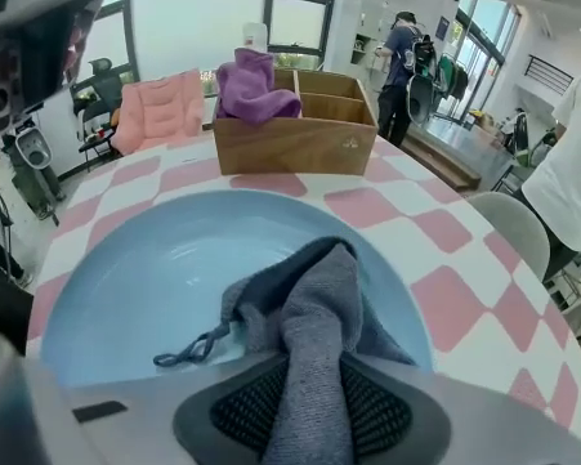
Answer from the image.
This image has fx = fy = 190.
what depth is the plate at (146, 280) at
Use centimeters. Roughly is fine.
14 cm

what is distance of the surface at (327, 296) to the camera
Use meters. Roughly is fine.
0.11 m

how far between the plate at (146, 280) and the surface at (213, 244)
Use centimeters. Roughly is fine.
6 cm

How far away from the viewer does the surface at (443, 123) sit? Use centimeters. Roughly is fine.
378 cm

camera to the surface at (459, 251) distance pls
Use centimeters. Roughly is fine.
17 cm

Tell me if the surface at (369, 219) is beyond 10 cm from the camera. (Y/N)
Y

